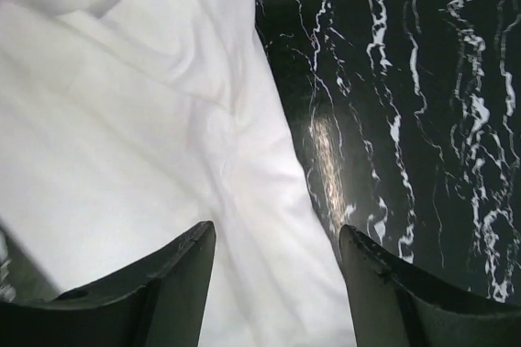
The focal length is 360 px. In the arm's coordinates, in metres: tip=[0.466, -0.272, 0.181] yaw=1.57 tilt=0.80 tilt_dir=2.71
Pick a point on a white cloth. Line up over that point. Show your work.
White cloth: at (137, 126)
Spot straight below the gripper: (198, 176)
Gap right in the picture ≈ -0.048 m
Gap up in the picture ≈ 0.042 m
Picture right, in the arm's axes = (cos(yaw), sin(yaw)) = (cos(1.57), sin(1.57)) = (0.001, 1.000)
Picture up, in the arm's axes = (-sin(yaw), cos(yaw)) = (-1.000, 0.001)
Move = gap right × picture right + gap up × picture up = -0.048 × (0.001, 1.000) + 0.042 × (-1.000, 0.001) = (-0.042, -0.048) m
New position = tip + move = (0.466, -0.272) + (-0.042, -0.048) = (0.424, -0.320) m
Length of the move = √((-0.042)² + (-0.048)²) = 0.064 m
Lined up before moving (within 0.02 m)? 0.064 ≥ 0.02, so no
